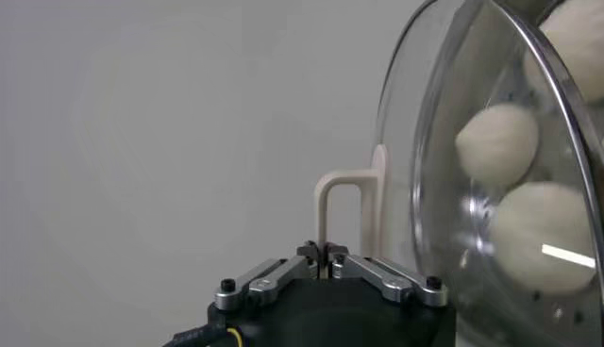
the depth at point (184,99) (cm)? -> 52.0 cm
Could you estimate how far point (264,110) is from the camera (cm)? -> 52.0 cm
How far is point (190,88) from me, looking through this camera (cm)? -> 51.8 cm
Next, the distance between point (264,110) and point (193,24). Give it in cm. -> 18.0 cm
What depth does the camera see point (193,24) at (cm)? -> 50.5 cm
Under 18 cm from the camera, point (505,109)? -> No
